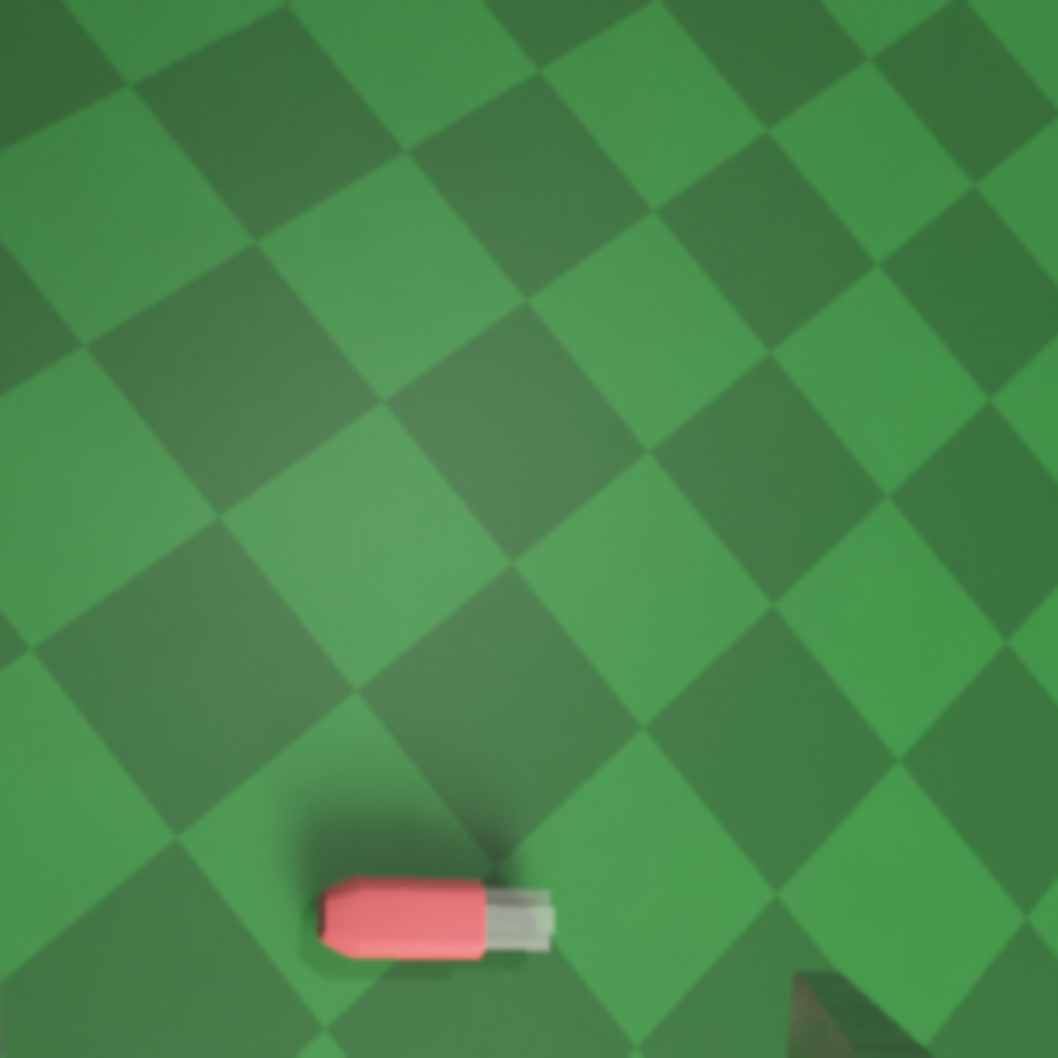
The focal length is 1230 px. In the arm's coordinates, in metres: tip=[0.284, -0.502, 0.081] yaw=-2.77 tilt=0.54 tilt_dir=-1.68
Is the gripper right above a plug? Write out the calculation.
Plug: pixel (430, 918)
Going straight down, the gripper lands at: (268, 971)
Offset right in the picture ≈ 0.028 m
Offset up in the picture ≈ 0.009 m
Picture right, in the arm's axes = (cos(yaw), sin(yaw)) = (cos(-2.77), sin(-2.77)) = (-0.932, -0.363)
Picture up, in the arm's axes = (-sin(yaw), cos(yaw)) = (0.363, -0.932)
Move = offset right × picture right + offset up × picture up = 0.028 × (-0.932, -0.363) + 0.009 × (0.363, -0.932) = (-0.023, -0.019) m
Goal = tip + move = (0.284, -0.502) + (-0.023, -0.019) = (0.261, -0.521) m
Length of the move = √((-0.023)² + (-0.019)²) = 0.030 m
Lined up (within 0.02 m)? 0.030 ≥ 0.02, so no
